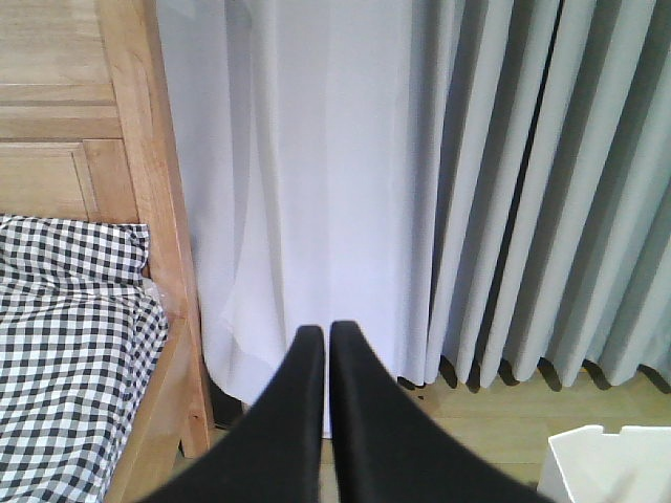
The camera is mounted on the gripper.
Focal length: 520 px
Input: Point (475, 298) is how far from the camera? Give it in cm.
Output: 121.2
Input: Of point (176, 230) and point (383, 480), is the latter farther from the camera?
Output: No.
Input: How far does point (383, 171) sit from point (471, 387)? Give it in cm.
Output: 73.1
Input: Tell me the distance from the viewpoint to point (360, 186). Give it in cm.
Output: 95.3
Input: From the camera's point of view, how much farther is point (555, 416) than point (383, 171)? Give it in cm.
Output: 35.2
Input: Give me the range from the camera to point (471, 387). Give it in cm.
Output: 137.3
Input: Distance from point (176, 230) to point (383, 480)? Give it in cm.
Output: 86.2
